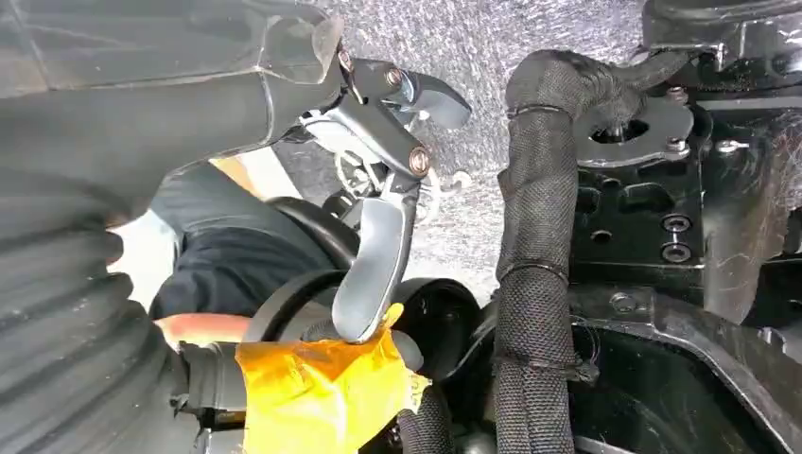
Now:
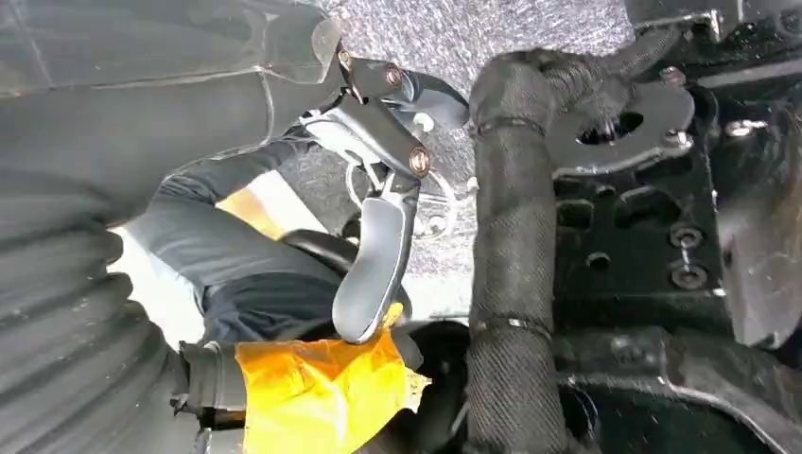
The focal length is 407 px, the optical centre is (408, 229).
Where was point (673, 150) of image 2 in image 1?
[672, 155]
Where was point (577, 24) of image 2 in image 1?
[581, 39]
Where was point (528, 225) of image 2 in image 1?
[557, 192]
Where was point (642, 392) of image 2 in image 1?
[632, 335]
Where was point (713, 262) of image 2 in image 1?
[697, 244]
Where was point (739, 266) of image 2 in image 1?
[711, 256]
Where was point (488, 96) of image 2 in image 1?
[525, 84]
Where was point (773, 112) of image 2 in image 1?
[755, 137]
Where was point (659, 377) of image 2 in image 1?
[648, 324]
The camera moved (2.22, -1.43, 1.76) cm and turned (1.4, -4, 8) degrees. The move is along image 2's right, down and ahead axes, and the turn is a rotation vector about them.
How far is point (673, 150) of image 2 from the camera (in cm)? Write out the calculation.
In image 1: (672, 155)
Lens distortion: small
With the camera's turn undone = (672, 155) rotated by (-1.4, 4, -8) degrees = (700, 122)
Parallax in y = 122 - 150 = -28 px
Pixels from centre = 122 - 229 = -107 px
Depth = (focal length × move down - pixels from centre × move ahead) / parallax = (407 × (-1.43) - (-107) × 1.76) / (-28) = (-582.01 - (-188.32)) / (-28) = -393.69 / (-28) = 14.1 cm
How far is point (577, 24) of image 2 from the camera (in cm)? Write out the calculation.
In image 1: (581, 39)
Lens distortion: small
With the camera's turn undone = (581, 39) rotated by (-1.4, 4, -8) degrees = (585, 21)
Parallax in x = 585 - 577 = 8 px, too small to triangulate
Estimated depth ≈ 65.2 cm
